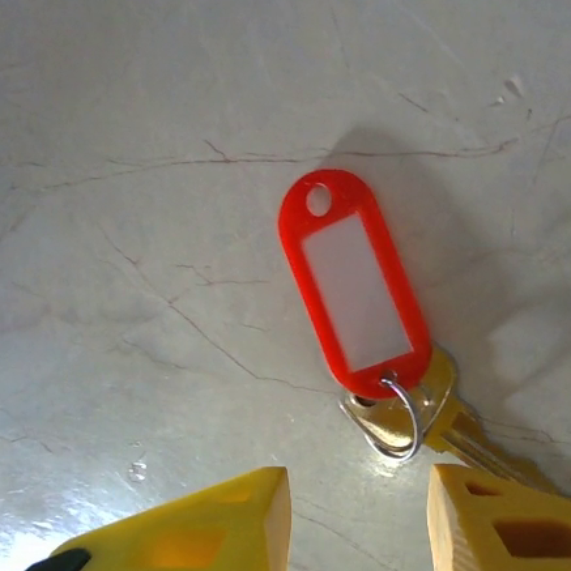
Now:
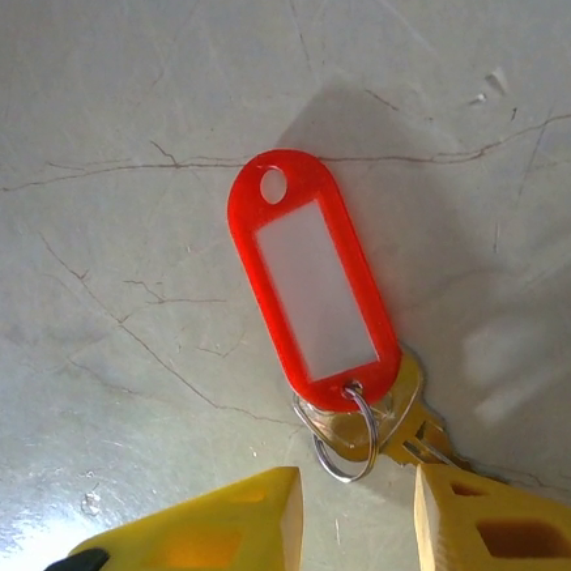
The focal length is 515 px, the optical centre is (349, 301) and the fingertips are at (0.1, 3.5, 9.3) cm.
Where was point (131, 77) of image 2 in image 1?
[187, 83]
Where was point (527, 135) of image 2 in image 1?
[540, 132]
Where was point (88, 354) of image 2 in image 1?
[139, 333]
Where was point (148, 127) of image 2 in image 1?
[201, 127]
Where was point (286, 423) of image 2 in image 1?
[322, 392]
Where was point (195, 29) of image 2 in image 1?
[246, 40]
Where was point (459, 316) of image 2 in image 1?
[480, 291]
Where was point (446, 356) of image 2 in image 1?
[468, 328]
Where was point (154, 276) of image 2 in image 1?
[203, 260]
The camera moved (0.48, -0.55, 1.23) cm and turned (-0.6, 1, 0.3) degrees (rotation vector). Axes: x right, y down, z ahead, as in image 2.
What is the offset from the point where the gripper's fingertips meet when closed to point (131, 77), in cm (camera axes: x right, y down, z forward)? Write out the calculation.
Same point in image 1: (187, 83)
Lens distortion: small
Without the rotation = (187, 83) rotated by (0.6, -1, -0.3) degrees = (175, 76)
Parallax in x = 175 - 131 = 44 px
Pixels from centre = 175 - 349 = -174 px
Depth = (focal length * move right - pixels from centre * move ahead) / parallax = (515 * 0.48 - (-174) * 1.23) / 44 = (247.2 - (-214.02)) / 44 = 461.22 / 44 = 10.5 cm
Right of the camera = (x - centre x) * depth / focal length = (131 - 349) * 10.5 / 515 = -4.4 cm
Down from the camera = (y - centre y) * depth / focal length = (77 - 301) * 10.5 / 515 = -4.6 cm
Offset = (right, down, depth) - fingertips = (-4.4, -4.6, 10.5) - (0.1, 3.5, 9.3) = (-4.5, -8.1, 1.2) cm
Would closing now pinch that exact spot? no
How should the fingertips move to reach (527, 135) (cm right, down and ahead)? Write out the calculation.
Same point in image 1: (540, 132)
Lens distortion: small
Without the rotation = (540, 132) rotated by (0.6, -1, -0.3) degrees = (530, 126)
Parallax in y = 126 - 135 = -9 px, too small to triangulate
Depth by eye ≈ 7.6 cm
Right of the camera = (x - centre x) * depth / focal length = (527 - 349) * 7.6 / 515 = 2.6 cm
Down from the camera = (y - centre y) * depth / focal length = (135 - 301) * 7.6 / 515 = -2.4 cm
Offset = (right, down, depth) - fingertips = (2.6, -2.4, 7.6) - (0.1, 3.5, 9.3) = (2.5, -5.9, -1.7) cm
Would closing now pinch that exact spot? no
